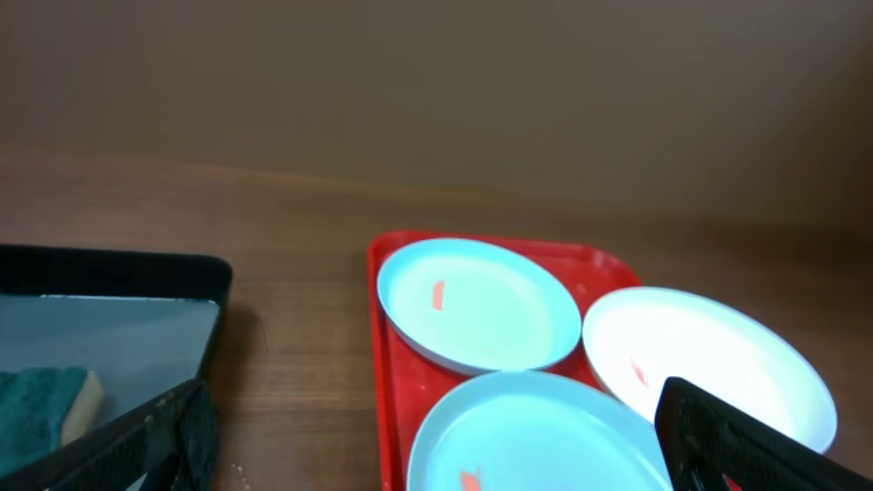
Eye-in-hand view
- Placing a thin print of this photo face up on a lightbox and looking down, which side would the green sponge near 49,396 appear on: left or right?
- Left
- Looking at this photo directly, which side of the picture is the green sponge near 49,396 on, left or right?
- Left
